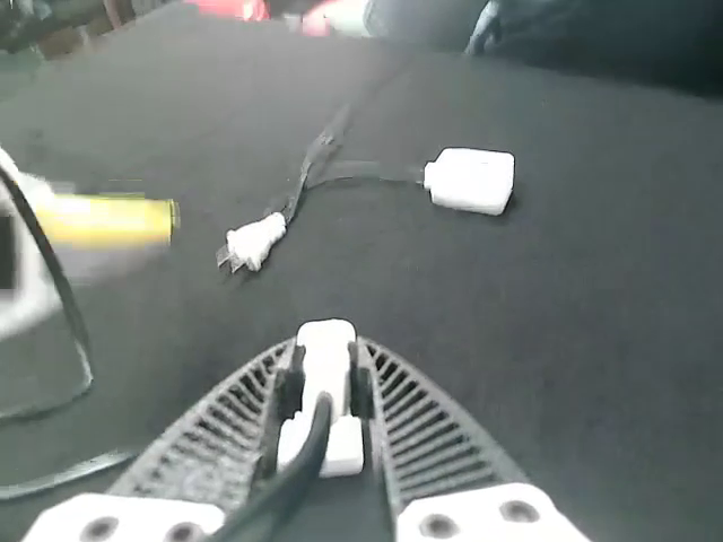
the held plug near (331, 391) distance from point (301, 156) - 11.1 inches.
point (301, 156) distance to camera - 14.6 inches.
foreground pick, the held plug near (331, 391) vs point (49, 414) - The held plug near (331, 391).
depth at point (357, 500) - 8.2 inches.
